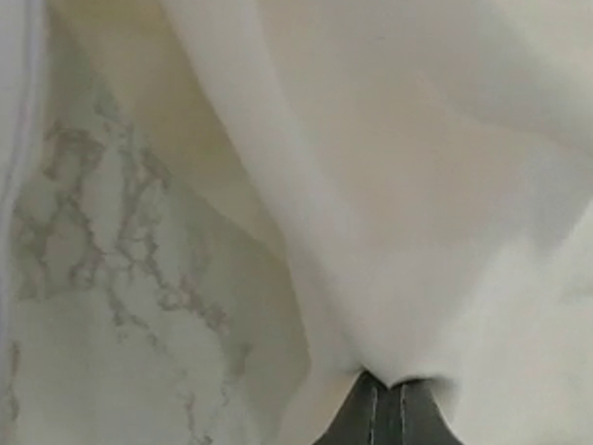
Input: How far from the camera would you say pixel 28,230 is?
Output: approx. 26.1 cm
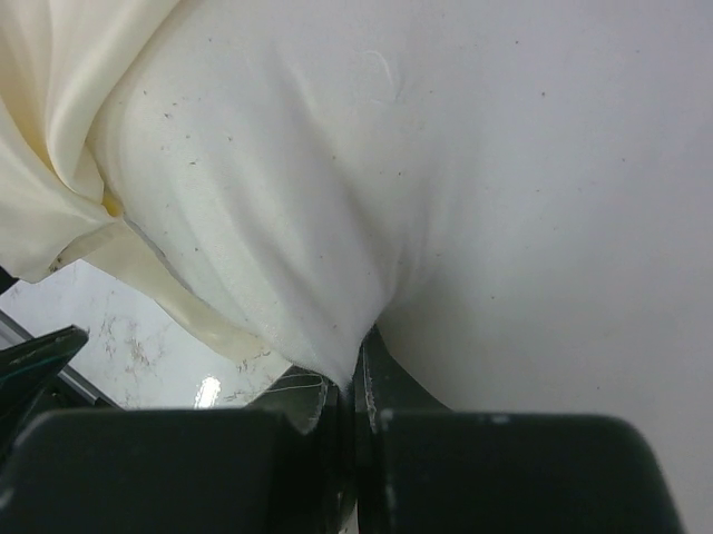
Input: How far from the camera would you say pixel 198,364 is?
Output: approx. 43.1 cm
